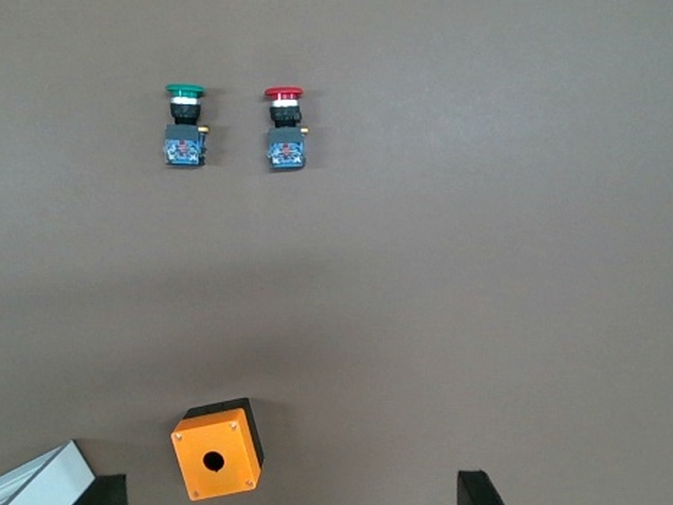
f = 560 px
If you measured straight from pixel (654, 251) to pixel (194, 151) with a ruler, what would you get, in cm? Between pixel (654, 251) and pixel (194, 151), the distance is 48.8 cm.
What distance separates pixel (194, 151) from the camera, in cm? Pixel (194, 151) has a depth from the camera of 56.0 cm.
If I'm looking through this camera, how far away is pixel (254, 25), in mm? Pixel (254, 25) appears at a camera distance of 571 mm.
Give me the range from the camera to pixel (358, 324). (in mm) The camera is separated from pixel (358, 324) by 607 mm.
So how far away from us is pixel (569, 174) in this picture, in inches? Measured from the camera, pixel (569, 174) is 23.0 in away.
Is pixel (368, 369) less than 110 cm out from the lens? Yes.
